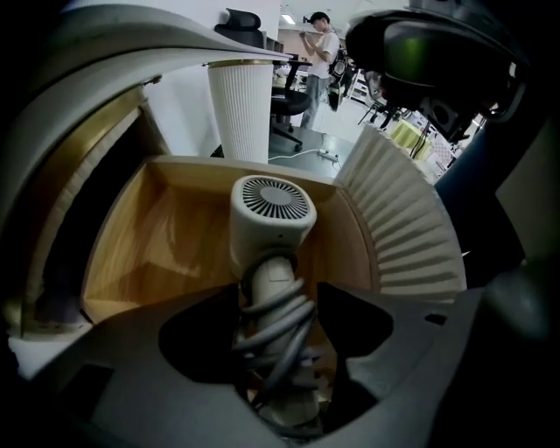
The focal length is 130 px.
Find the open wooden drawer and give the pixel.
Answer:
[149, 245]

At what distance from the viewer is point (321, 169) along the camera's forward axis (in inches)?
39.70

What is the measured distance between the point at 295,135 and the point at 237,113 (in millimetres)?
950

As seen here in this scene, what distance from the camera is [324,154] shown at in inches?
43.46

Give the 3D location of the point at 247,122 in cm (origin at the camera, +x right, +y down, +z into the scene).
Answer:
(-15.8, -46.9, 51.9)

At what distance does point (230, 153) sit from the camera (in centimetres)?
67.1

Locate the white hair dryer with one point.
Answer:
(271, 214)

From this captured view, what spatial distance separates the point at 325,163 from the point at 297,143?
308mm

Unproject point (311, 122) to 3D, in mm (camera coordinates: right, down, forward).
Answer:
(357, -1166, 1296)

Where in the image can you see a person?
(319, 44)

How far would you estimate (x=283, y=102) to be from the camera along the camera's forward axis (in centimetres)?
70.8

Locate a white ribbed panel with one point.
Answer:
[402, 227]

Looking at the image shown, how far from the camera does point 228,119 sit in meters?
0.49

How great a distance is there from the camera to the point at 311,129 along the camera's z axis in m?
1.36

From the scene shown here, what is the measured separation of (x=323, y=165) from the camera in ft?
3.40

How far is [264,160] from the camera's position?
0.77 m

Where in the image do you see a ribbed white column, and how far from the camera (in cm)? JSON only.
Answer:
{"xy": [241, 109], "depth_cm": 45.9}
